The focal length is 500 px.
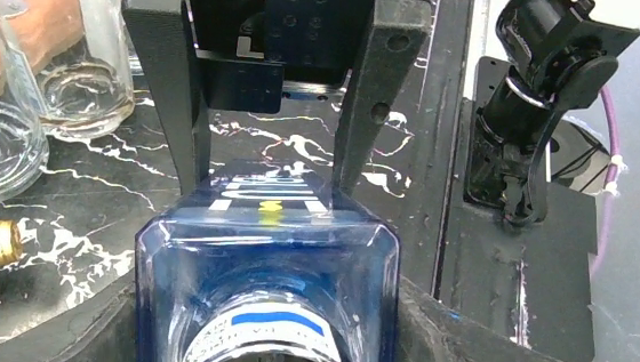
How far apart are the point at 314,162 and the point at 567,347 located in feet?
0.790

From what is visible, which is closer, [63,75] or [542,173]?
[63,75]

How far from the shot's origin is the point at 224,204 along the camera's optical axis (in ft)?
0.451

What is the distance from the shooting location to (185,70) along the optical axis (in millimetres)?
191

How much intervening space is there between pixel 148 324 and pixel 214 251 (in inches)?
0.91

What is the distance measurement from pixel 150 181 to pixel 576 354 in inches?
13.77

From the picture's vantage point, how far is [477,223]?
430 mm

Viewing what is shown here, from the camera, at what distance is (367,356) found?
114mm

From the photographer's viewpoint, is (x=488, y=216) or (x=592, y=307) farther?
(x=488, y=216)

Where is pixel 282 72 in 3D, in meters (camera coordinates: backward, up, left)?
(-0.229, 0.049, 0.018)

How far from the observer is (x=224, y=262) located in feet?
0.361

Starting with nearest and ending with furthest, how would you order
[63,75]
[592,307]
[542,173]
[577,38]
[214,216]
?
[214,216] → [577,38] → [592,307] → [63,75] → [542,173]

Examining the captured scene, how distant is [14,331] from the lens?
302 millimetres

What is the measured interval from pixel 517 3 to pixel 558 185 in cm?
16.6

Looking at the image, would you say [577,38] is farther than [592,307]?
No

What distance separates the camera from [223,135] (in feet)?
1.430

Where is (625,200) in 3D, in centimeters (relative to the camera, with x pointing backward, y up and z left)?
(-47.2, -1.9, -27.7)

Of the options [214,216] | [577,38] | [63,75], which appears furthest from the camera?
[63,75]

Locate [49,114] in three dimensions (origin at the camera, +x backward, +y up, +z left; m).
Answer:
(-0.393, 0.055, 0.224)

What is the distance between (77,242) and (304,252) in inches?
11.71

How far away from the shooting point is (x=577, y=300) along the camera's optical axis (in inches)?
15.60

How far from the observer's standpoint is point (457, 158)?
0.470 m

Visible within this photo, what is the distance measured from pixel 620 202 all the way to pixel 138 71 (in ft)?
1.503
